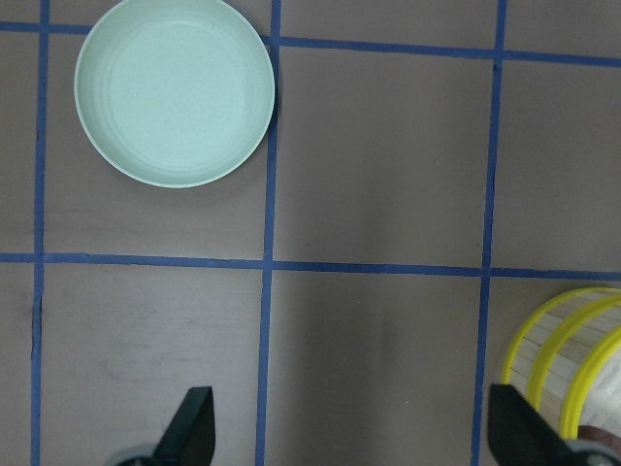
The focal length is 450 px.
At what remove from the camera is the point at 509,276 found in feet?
1.637

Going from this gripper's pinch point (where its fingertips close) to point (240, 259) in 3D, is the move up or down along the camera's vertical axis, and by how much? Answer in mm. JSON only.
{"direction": "up", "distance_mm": 29}

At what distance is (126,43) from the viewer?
0.463 metres

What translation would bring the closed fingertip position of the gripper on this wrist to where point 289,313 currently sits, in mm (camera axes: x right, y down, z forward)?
(-39, 30, 328)

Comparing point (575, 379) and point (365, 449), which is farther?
point (365, 449)

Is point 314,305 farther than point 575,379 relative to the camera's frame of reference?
Yes

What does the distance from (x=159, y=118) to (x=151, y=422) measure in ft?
1.069

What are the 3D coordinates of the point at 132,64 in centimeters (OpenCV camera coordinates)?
(-19.0, -17.5, 46.7)

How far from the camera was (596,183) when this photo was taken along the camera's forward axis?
502 mm

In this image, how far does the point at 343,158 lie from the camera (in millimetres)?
486

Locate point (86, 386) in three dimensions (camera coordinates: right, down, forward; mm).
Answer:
(-244, 166, 480)

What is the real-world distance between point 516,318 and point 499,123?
0.217 m

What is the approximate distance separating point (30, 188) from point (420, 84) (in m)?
0.430

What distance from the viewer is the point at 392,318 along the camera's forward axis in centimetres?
49.4

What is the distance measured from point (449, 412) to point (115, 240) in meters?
0.410

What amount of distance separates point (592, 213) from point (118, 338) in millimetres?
539

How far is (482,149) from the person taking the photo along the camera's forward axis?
19.43 inches

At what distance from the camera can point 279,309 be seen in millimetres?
488

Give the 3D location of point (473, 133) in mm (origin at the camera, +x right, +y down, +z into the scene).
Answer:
(175, -108, 492)

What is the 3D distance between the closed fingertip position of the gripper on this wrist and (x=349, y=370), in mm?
347

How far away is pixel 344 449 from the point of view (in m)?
0.496

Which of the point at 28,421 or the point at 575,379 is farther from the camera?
the point at 28,421

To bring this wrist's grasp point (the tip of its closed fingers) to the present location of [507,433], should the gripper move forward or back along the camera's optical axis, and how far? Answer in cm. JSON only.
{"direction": "back", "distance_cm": 2.8}

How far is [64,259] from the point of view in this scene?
475mm

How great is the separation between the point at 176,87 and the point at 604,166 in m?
0.478
